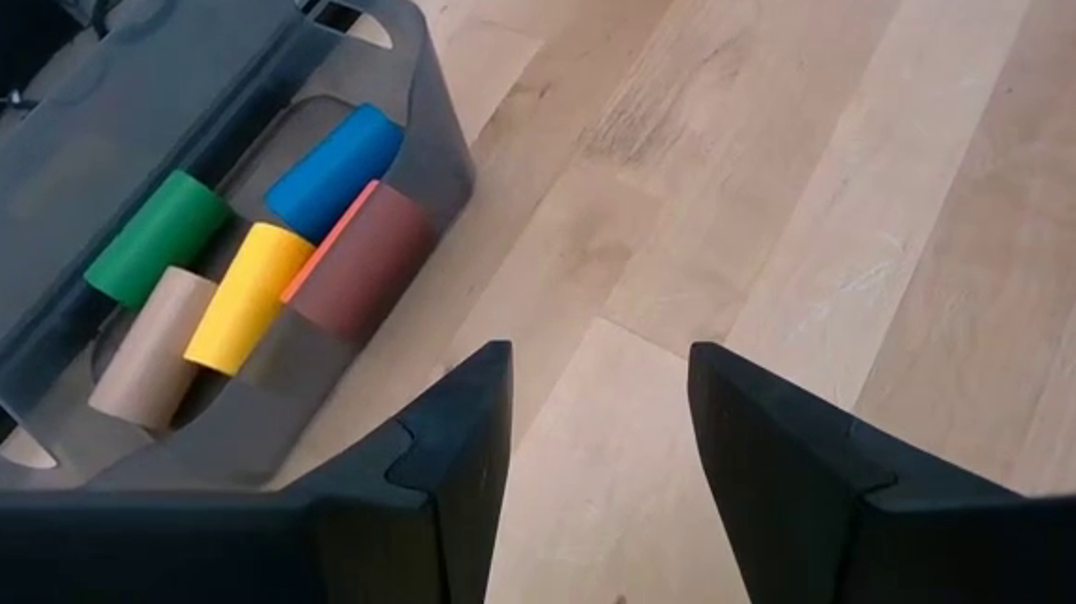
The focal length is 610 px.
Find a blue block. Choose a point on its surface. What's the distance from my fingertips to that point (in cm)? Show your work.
Where the fingertips would meet: at (599, 379), depth ≈ 11.0 cm
Blue block: at (310, 197), depth ≈ 25.1 cm
Forward = object depth - fingertip depth = 25.1 - 11.0 = 14.1 cm
Right of the fingertips ≈ -10.6 cm
Down from the fingertips ≈ -5.0 cm
Straight-line distance = √(forward² + right² + down²) = √(14.1² + (-10.6)² + (-5.0)²) = 18.3 cm
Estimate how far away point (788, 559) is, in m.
0.072
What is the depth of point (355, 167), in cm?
25.6
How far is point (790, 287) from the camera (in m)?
0.224
